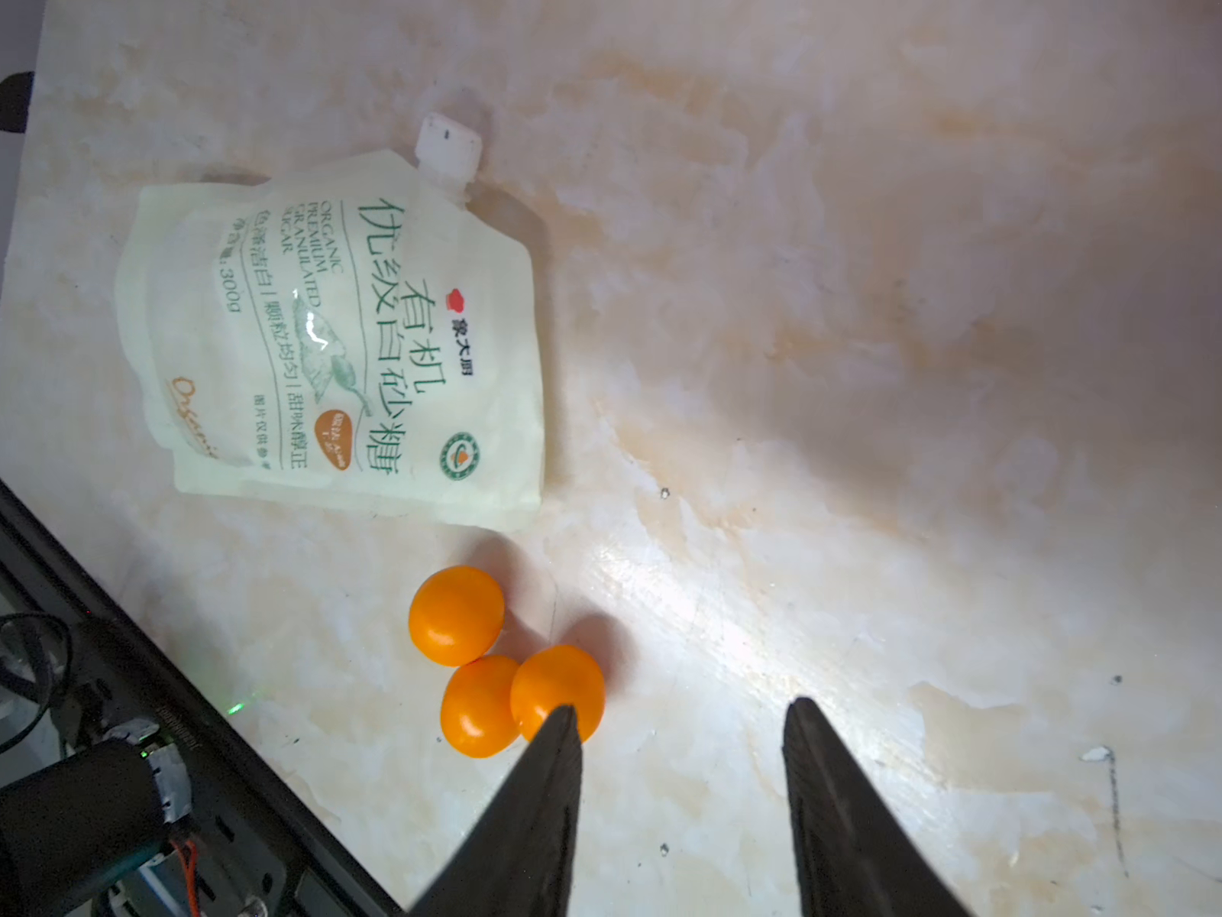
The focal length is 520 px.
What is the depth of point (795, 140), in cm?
16.0
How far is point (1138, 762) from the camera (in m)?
0.141
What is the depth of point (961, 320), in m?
0.148
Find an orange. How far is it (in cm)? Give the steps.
Position in the image: (557, 679)
Opposite edges: (512, 692), (604, 693)
Size in pixels = √((604 - 512)² + (693 - 692)²) = 92 px
Real size ≈ 3.1 cm
Depth = focal length · real size / size in pixels = 520 · 3.1 / 92 = 17.5 cm
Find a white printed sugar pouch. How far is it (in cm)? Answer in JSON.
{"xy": [328, 303], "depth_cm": 21.6}
